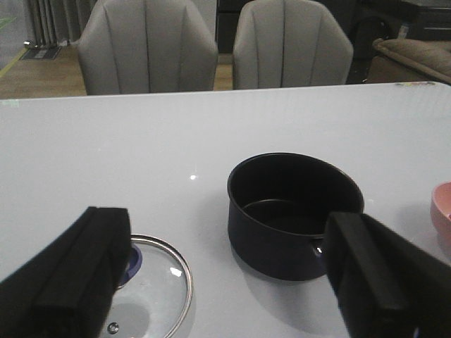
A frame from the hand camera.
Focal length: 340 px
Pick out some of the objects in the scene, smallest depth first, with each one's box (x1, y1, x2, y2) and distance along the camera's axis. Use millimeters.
glass pot lid: [99, 234, 193, 338], 394 mm
black pot: [228, 153, 364, 280], 529 mm
gray upholstered chair: [78, 0, 218, 95], 1267 mm
gray upholstered chair: [233, 0, 353, 89], 1378 mm
brown sofa: [366, 39, 451, 84], 1723 mm

